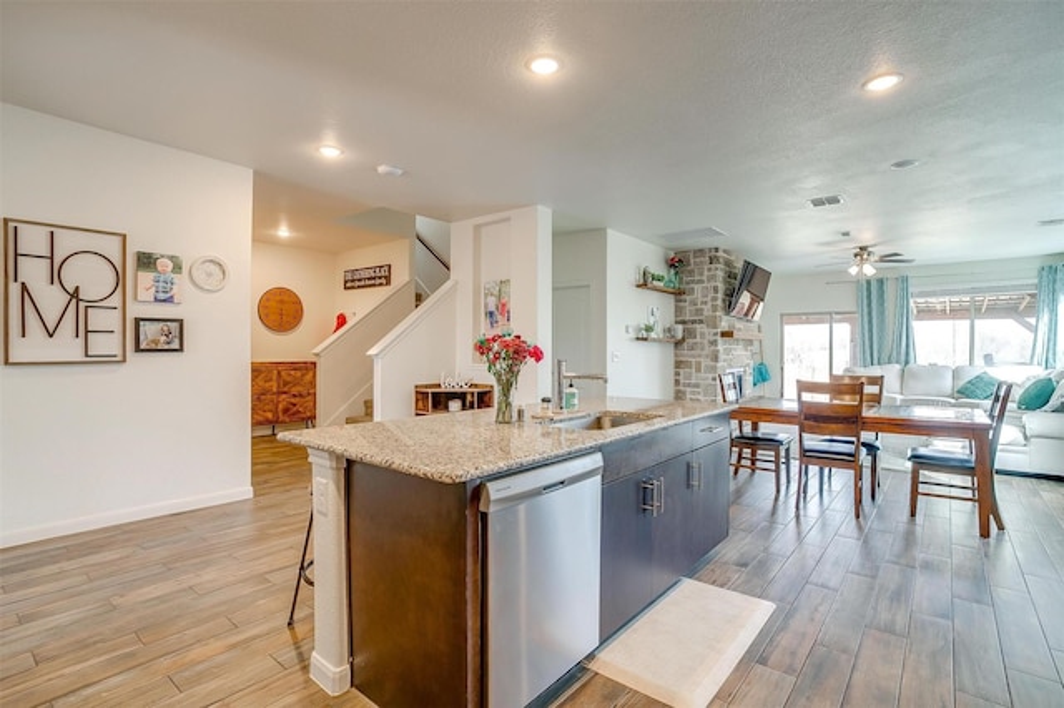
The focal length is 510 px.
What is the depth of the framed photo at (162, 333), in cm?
354.1
